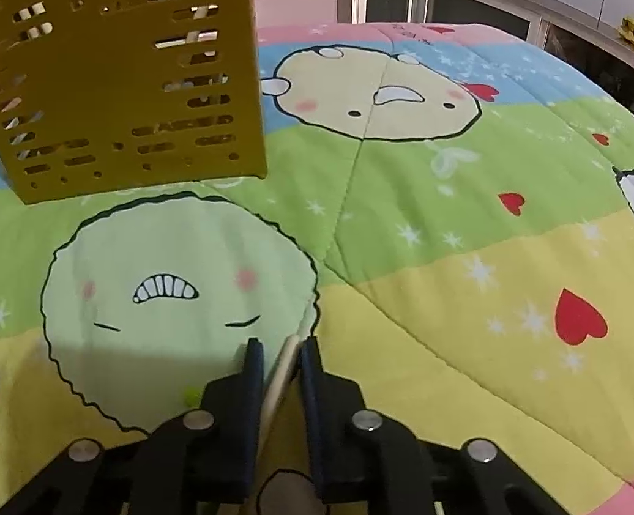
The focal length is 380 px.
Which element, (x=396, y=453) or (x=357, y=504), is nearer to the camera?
(x=396, y=453)

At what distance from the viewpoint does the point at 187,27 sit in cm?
12.7

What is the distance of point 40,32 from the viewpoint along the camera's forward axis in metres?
0.109

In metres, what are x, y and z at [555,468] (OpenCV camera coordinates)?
(0.081, 0.069, 0.092)

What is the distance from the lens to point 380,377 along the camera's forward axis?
0.385 ft

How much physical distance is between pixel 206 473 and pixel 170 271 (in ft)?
0.302

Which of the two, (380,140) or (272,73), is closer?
(380,140)

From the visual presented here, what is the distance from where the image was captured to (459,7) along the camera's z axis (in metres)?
1.100

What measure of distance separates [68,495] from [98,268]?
0.358 ft

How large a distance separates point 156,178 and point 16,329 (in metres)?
0.103

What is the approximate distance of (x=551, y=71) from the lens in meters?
0.276

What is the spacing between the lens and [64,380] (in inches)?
4.24

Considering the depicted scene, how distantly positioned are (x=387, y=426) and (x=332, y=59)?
0.883 feet

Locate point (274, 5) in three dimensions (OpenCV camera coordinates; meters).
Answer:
(-0.116, -0.802, 1.002)

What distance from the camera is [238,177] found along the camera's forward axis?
18.4 cm

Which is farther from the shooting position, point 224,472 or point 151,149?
point 151,149

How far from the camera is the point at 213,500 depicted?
2.55 inches
